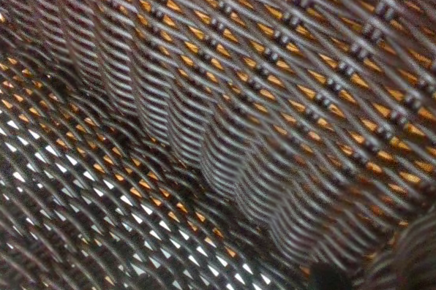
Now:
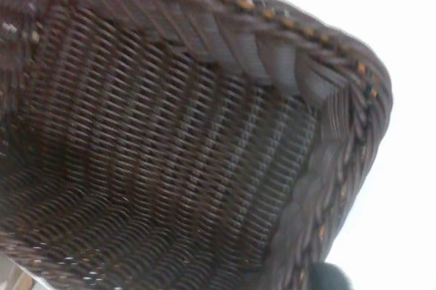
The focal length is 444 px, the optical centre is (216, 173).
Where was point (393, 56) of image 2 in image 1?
out of view
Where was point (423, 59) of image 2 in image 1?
out of view
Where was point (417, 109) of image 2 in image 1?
out of view
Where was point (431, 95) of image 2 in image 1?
out of view
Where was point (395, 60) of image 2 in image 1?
out of view
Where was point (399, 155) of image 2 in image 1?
out of view
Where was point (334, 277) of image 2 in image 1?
on the gripper
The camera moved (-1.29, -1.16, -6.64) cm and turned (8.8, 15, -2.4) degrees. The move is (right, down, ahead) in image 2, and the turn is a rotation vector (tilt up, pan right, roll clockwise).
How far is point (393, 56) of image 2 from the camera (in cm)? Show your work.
In image 1: out of view, so can't triangulate
Estimated depth ≈ 35.3 cm
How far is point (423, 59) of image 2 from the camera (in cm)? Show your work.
In image 1: out of view, so can't triangulate
Estimated depth ≈ 34.8 cm
